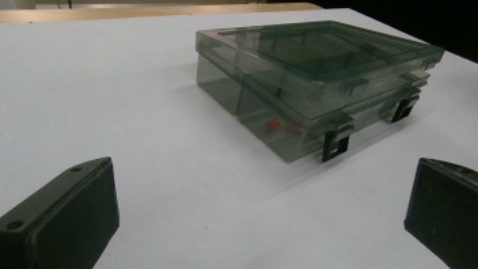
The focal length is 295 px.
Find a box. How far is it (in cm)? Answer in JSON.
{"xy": [312, 85], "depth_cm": 19.0}
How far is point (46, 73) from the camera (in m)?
0.249
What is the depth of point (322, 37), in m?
0.315
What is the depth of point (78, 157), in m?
0.185
